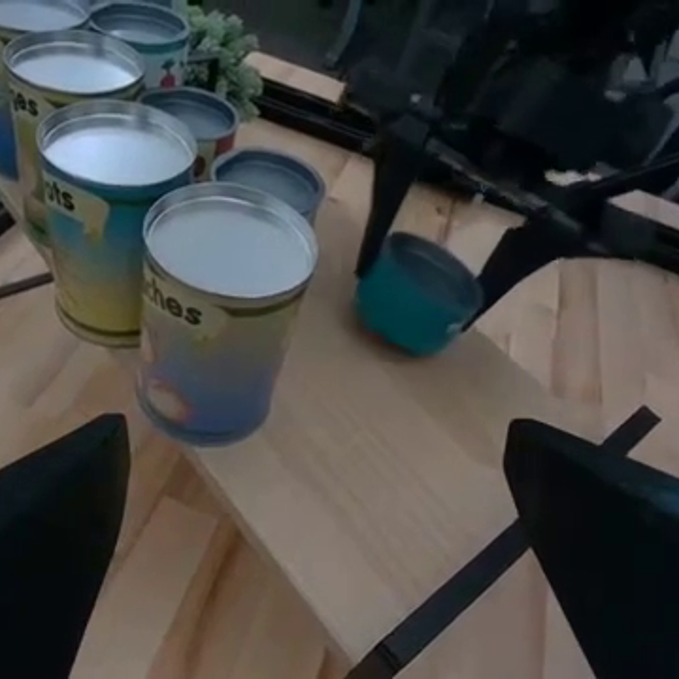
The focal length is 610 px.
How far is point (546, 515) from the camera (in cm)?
9.5
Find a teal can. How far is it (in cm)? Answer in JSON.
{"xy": [417, 298], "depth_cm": 32.6}
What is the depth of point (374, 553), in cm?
26.8
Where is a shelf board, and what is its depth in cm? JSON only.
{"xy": [366, 470], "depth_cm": 29.6}
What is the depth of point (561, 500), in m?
0.090
